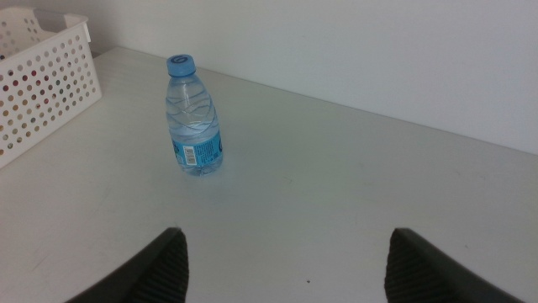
Would the blue cap at 180,62 take up more room on the table than the bottle at 191,113? -> no
Would rotating the camera to the right push the blue cap at 180,62 further from the centre of view? -> yes
Compared with the right side of the image, does the left side show more or less of the blue cap at 180,62? -> more
If the photo were read like a map with north at the top, which of the bottle at 191,113 or the blue cap at 180,62 would be further north? -> the blue cap
